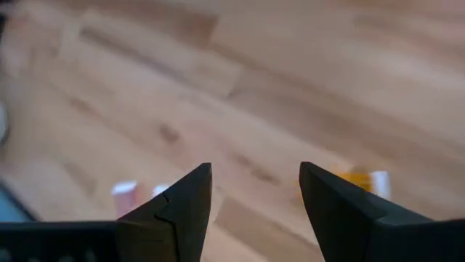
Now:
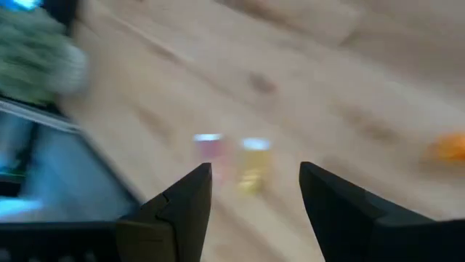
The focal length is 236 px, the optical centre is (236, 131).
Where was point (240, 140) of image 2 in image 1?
[154, 186]
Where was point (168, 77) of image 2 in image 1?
[86, 127]
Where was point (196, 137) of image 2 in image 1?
[115, 185]
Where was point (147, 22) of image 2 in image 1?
[64, 73]
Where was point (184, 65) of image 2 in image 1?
[100, 115]
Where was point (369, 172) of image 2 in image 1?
[260, 210]
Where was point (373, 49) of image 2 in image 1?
[252, 102]
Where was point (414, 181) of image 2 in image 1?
[293, 216]
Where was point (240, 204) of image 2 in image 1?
hidden
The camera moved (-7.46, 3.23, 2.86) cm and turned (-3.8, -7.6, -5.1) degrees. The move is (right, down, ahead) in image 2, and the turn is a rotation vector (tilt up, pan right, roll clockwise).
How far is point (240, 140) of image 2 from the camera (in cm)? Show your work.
In image 1: (154, 186)
Lens distortion: small
With the camera's turn undone = (154, 186) rotated by (3.8, 7.6, 5.1) degrees = (185, 162)
Disparity in x = 185 - 240 = -55 px
Pixels from centre = 185 - 236 = -51 px
Depth = (focal length * move right - pixels from centre * move ahead) / disparity = (236 * (-7.46) - (-51) * 2.86) / (-55) = (-1760.56 - (-145.86)) / (-55) = -1614.7 / (-55) = 29.4 cm
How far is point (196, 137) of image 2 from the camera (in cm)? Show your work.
In image 1: (115, 185)
Lens distortion: small
With the camera's turn undone = (115, 185) rotated by (3.8, 7.6, 5.1) degrees = (150, 157)
Disparity in x = 150 - 196 = -46 px
Pixels from centre = 150 - 236 = -86 px
Depth = (focal length * move right - pixels from centre * move ahead) / disparity = (236 * (-7.46) - (-86) * 2.86) / (-46) = (-1760.56 - (-245.96)) / (-46) = -1514.6 / (-46) = 32.9 cm
